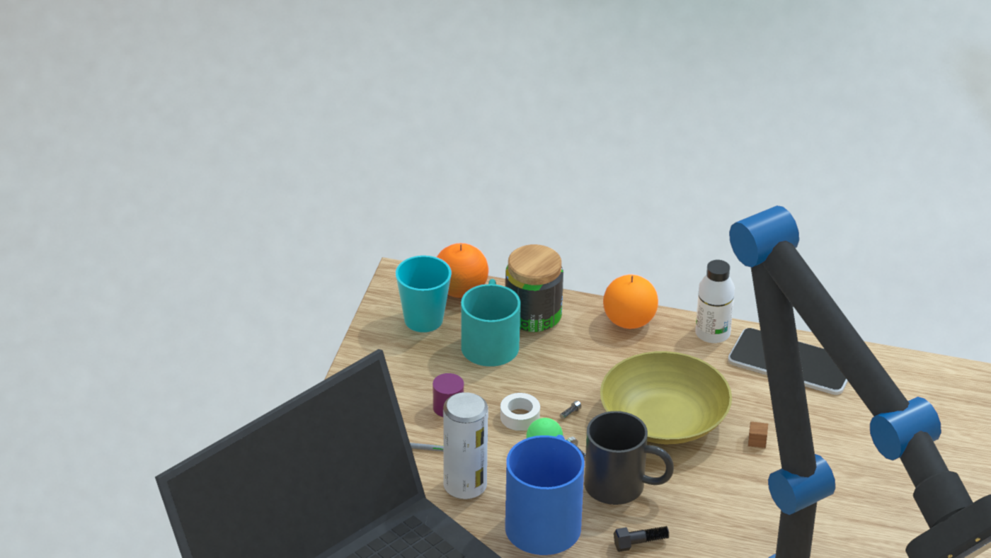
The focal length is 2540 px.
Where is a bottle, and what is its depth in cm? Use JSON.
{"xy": [715, 303], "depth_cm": 328.4}
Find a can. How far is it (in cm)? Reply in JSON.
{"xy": [465, 445], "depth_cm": 303.2}
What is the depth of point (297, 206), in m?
4.886
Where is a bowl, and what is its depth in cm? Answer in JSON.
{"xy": [668, 394], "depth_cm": 324.0}
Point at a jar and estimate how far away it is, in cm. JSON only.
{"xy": [536, 285], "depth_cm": 328.7}
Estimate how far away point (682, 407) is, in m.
3.222
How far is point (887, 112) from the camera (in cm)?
515.0
